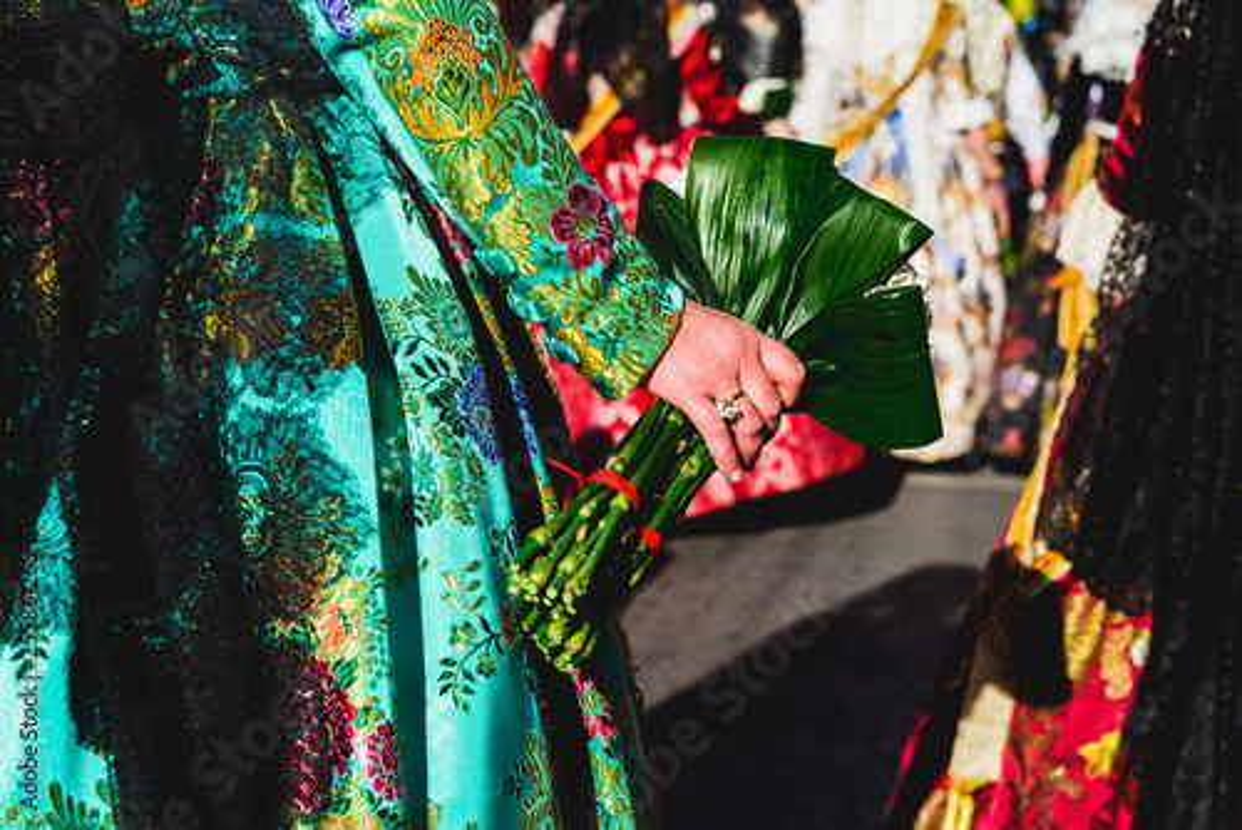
### Which of the bouquet and point x=341, y=540 is at the front, depth-wise? Tell me briefly.
Looks like point x=341, y=540.

### What's the length of the vector from the bouquet at x=793, y=296 to the bundled stem at x=607, y=535? (in inches) Tell me briefly.
roughly 8.7 inches

### What's the range from the camera to the bundled stem? (in inches) Tell me briefly.
Approximately 43.5 inches.

### Say the depth of point x=194, y=562. (in inches) Tell me briefly.
Depth: 39.1 inches.

### I want to know how far point x=820, y=359 is from the camera. (in inches) Answer in a sentence.
Its depth is about 47.2 inches.

### What's the range from the camera to point x=694, y=373? (in inches) Tell me briefly.
About 43.5 inches from the camera.

